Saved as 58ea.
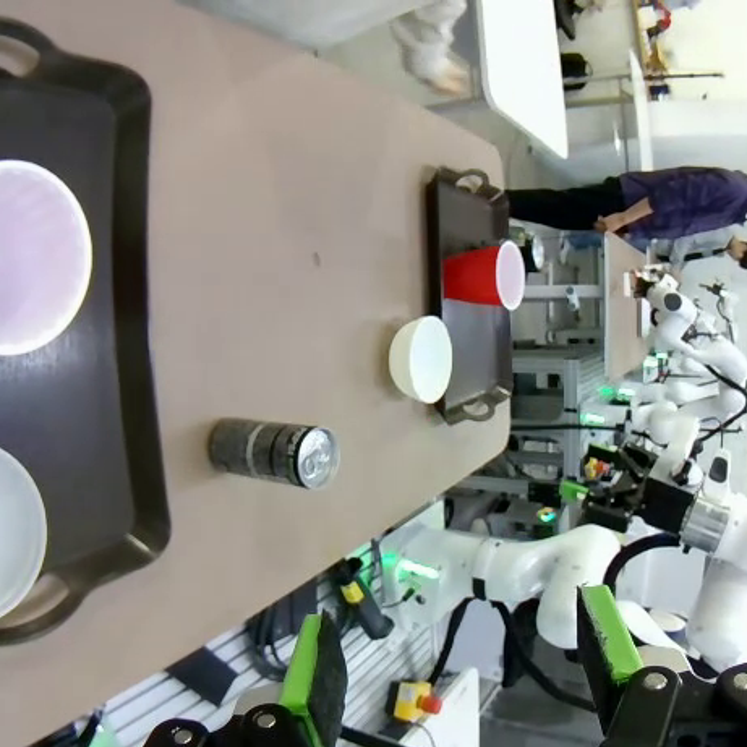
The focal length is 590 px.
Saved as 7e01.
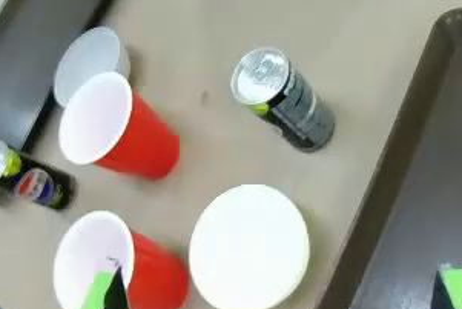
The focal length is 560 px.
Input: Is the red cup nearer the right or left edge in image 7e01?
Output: left
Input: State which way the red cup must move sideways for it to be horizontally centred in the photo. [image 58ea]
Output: left
